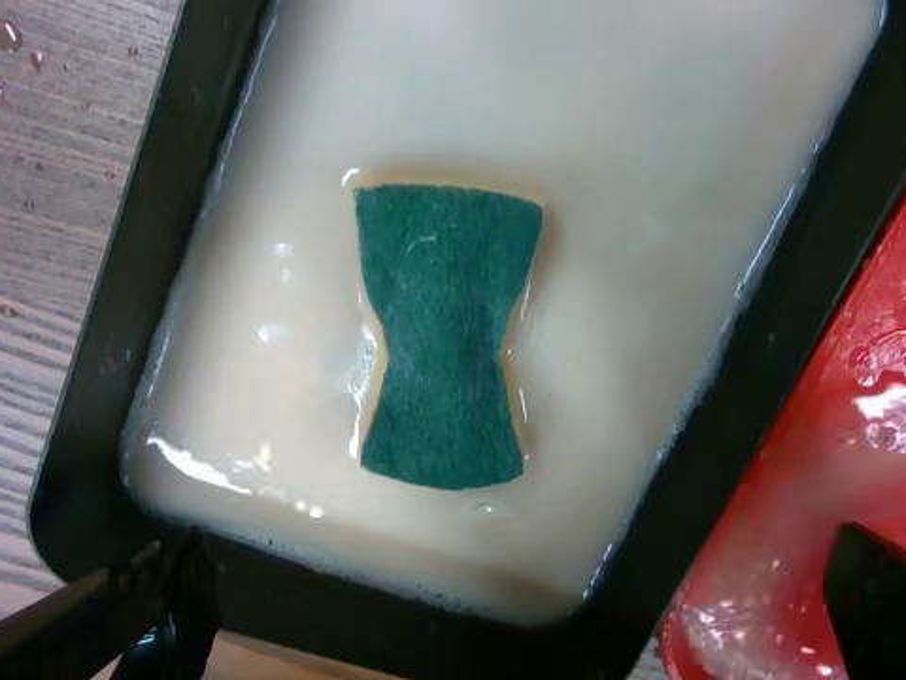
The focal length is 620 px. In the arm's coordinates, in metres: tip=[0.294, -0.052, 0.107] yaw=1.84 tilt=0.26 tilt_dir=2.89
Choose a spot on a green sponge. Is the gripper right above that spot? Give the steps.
Green sponge: pixel (450, 335)
Going straight down, the gripper lands at: (478, 378)
Offset right in the image ≈ -0.009 m
Offset up in the image ≈ 0.014 m
Image right, in the arm's axes = (cos(yaw), sin(yaw)) = (cos(1.84), sin(1.84)) = (-0.266, 0.964)
Image up, in the arm's axes = (-sin(yaw), cos(yaw)) = (-0.964, -0.266)
Move = offset right × image right + offset up × image up = -0.009 × (-0.266, 0.964) + 0.014 × (-0.964, -0.266) = (-0.011, -0.012) m
Goal = tip + move = (0.294, -0.052) + (-0.011, -0.012) = (0.283, -0.064) m
Length of the move = √((-0.011)² + (-0.012)²) = 0.016 m
Lined up (within 0.02 m)? 0.016 < 0.02, so yes
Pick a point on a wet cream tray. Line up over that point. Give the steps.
Wet cream tray: pixel (710, 153)
Going straight down, the gripper lands at: (478, 378)
Offset right in the image ≈ 0.076 m
Offset up in the image ≈ 0.068 m
Image right, in the arm's axes = (cos(yaw), sin(yaw)) = (cos(1.84), sin(1.84)) = (-0.266, 0.964)
Image up, in the arm's axes = (-sin(yaw), cos(yaw)) = (-0.964, -0.266)
Move = offset right × image right + offset up × image up = 0.076 × (-0.266, 0.964) + 0.068 × (-0.964, -0.266) = (-0.086, 0.055) m
Goal = tip + move = (0.294, -0.052) + (-0.086, 0.055) = (0.208, 0.003) m
Length of the move = √((-0.086)² + 0.055²) = 0.102 m
Already lined up (within 0.02 m)? 0.102 ≥ 0.02, so no
